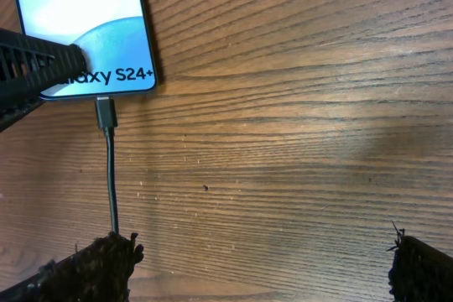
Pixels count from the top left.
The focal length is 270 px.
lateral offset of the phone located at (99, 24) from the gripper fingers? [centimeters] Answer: Approximately 11.9 cm left.
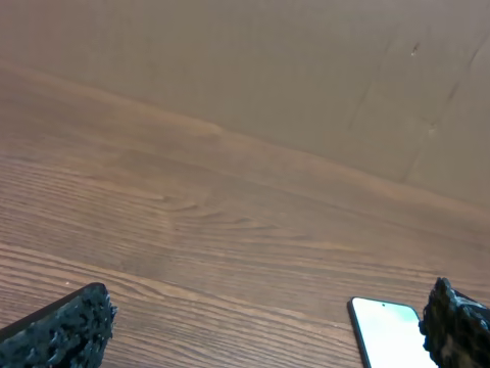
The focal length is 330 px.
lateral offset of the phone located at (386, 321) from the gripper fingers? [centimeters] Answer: Approximately 11.0 cm right.
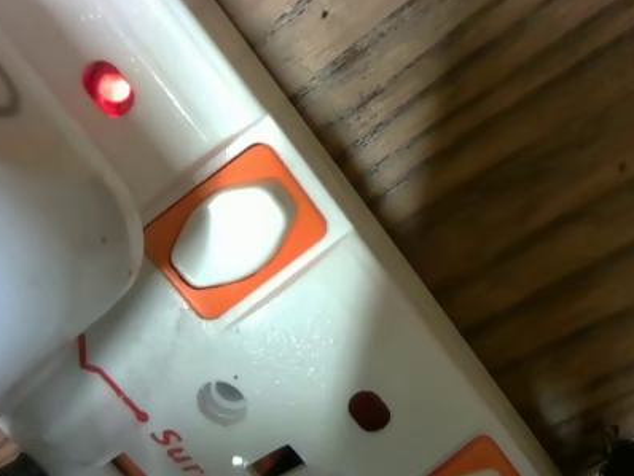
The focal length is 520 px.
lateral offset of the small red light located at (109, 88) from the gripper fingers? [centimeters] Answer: Approximately 3.0 cm left.
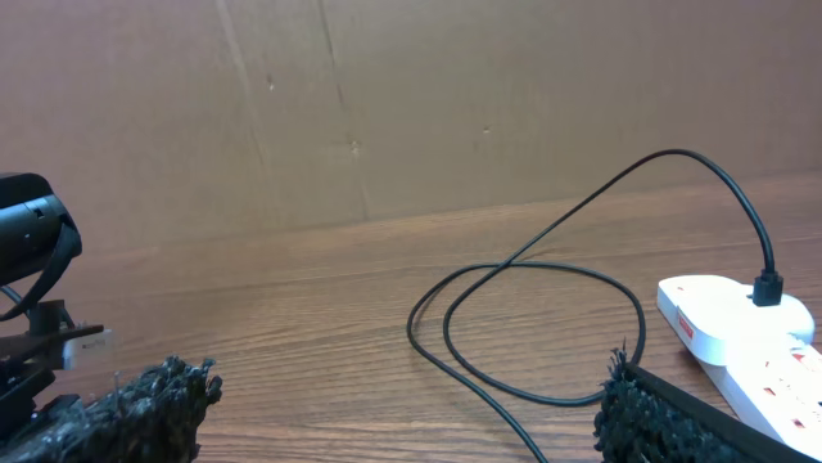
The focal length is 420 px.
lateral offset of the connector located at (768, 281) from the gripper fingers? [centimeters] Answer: Approximately 23.0 cm right.
